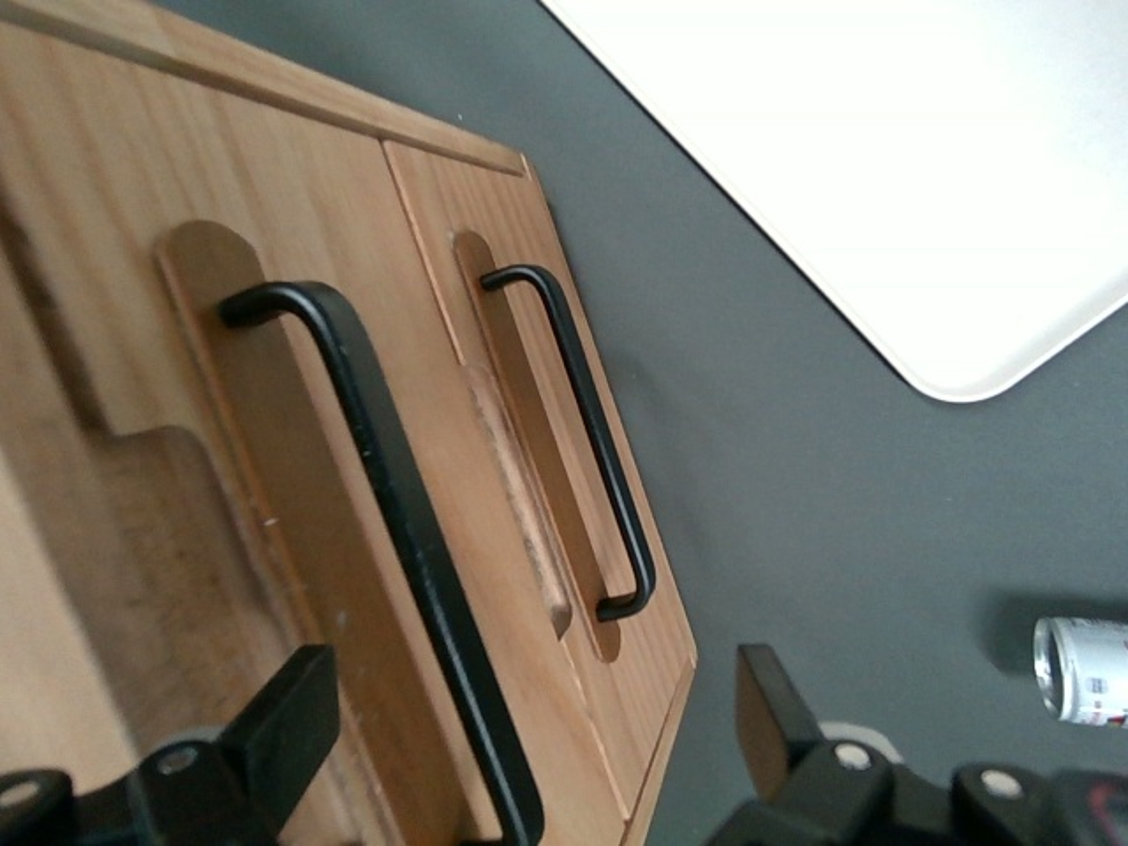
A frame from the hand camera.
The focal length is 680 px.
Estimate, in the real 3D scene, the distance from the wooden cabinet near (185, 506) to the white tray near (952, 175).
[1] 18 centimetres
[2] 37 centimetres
2
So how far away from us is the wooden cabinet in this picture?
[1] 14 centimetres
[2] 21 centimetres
1
